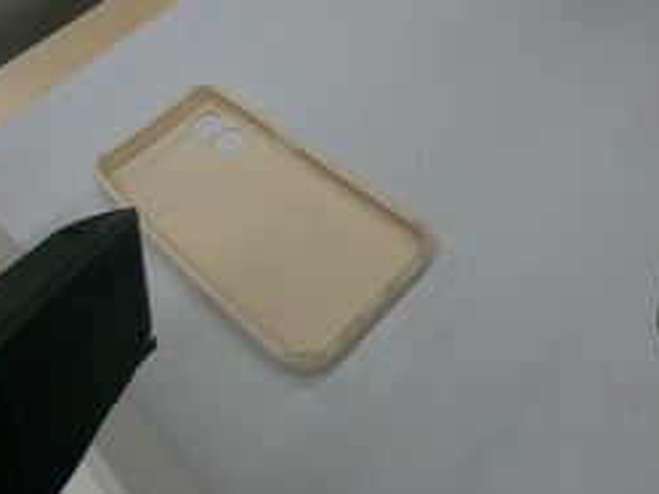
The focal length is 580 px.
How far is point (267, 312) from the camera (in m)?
0.236
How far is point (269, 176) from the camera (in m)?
0.283
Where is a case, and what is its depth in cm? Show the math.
Location: (261, 224)
Endpoints: (198, 283), (319, 156)
Size in the image = √((319 − 198)² + (283 − 156)²) = 175 px
True size ≈ 8.2 cm
Distance = focal length × true size / size in the image = 580 × 8.2 / 175 = 27.2 cm
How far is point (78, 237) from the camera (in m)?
0.080
